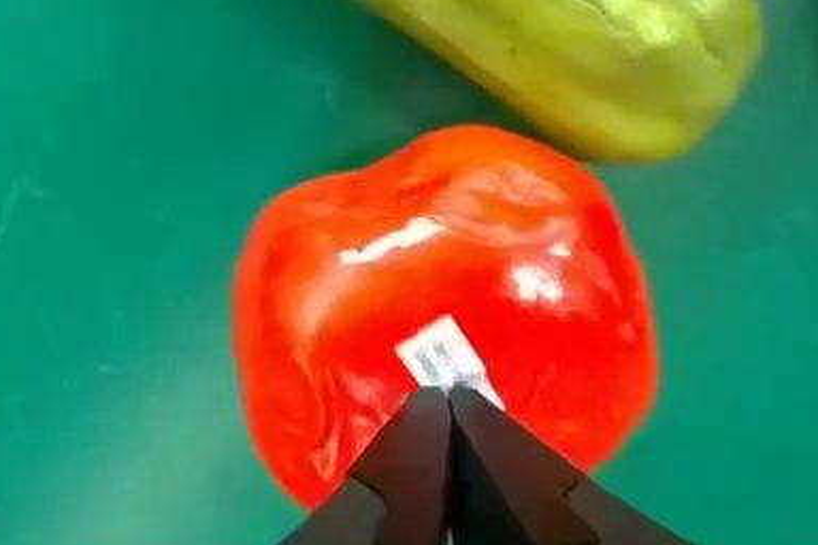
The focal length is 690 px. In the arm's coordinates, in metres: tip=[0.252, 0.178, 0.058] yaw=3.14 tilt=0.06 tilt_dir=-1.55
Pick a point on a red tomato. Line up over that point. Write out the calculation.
Red tomato: pixel (437, 267)
Spot straight below the gripper: (429, 302)
Gap right in the picture ≈ -0.001 m
Gap up in the picture ≈ 0.022 m
Picture right, in the arm's axes = (cos(yaw), sin(yaw)) = (cos(3.14), sin(3.14)) = (-1.000, 0.002)
Picture up, in the arm's axes = (-sin(yaw), cos(yaw)) = (-0.002, -1.000)
Move = gap right × picture right + gap up × picture up = -0.001 × (-1.000, 0.002) + 0.022 × (-0.002, -1.000) = (0.001, -0.022) m
Goal = tip + move = (0.252, 0.178) + (0.001, -0.022) = (0.253, 0.156) m
Distance to move = √(0.001² + (-0.022)²) = 0.022 m
Lined up before the move (within 0.02 m)? 0.022 ≥ 0.02, so no
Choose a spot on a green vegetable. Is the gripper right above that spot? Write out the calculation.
Green vegetable: pixel (554, 11)
Spot straight below the gripper: (429, 302)
Gap right in the picture ≈ 0.017 m
Gap up in the picture ≈ 0.063 m
Picture right, in the arm's axes = (cos(yaw), sin(yaw)) = (cos(3.14), sin(3.14)) = (-1.000, 0.002)
Picture up, in the arm's axes = (-sin(yaw), cos(yaw)) = (-0.002, -1.000)
Move = gap right × picture right + gap up × picture up = 0.017 × (-1.000, 0.002) + 0.063 × (-0.002, -1.000) = (-0.017, -0.063) m
Goal = tip + move = (0.252, 0.178) + (-0.017, -0.063) = (0.235, 0.115) m
Distance to move = √((-0.017)² + (-0.063)²) = 0.065 m
Lined up (within 0.02 m)? 0.065 ≥ 0.02, so no
